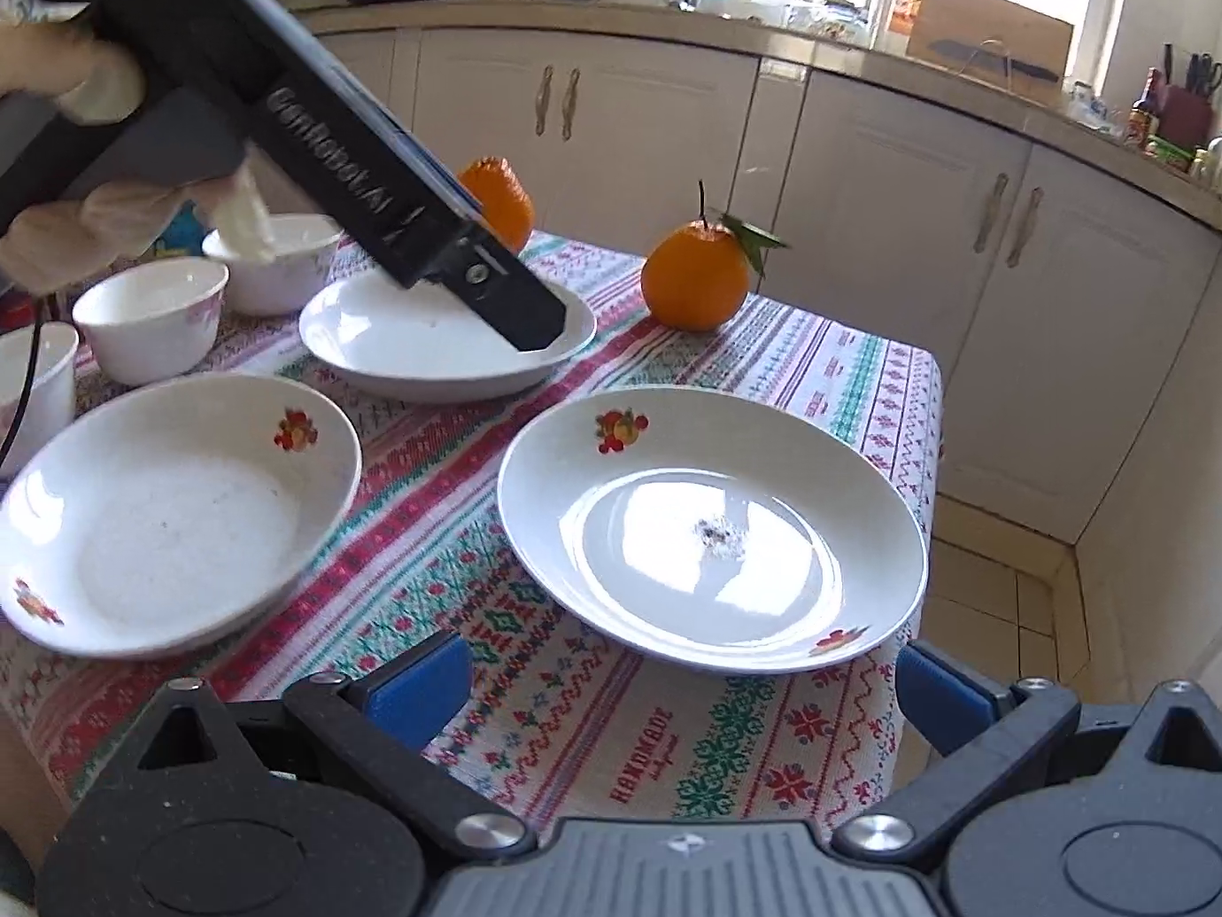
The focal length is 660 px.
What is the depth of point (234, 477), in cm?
25.6
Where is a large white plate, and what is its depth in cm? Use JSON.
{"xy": [415, 345], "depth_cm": 39.2}
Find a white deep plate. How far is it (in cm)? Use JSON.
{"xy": [700, 525], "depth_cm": 29.8}
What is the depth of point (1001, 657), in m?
1.035
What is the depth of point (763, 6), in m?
1.261
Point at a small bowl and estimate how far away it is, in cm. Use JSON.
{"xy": [150, 322], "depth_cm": 26.9}
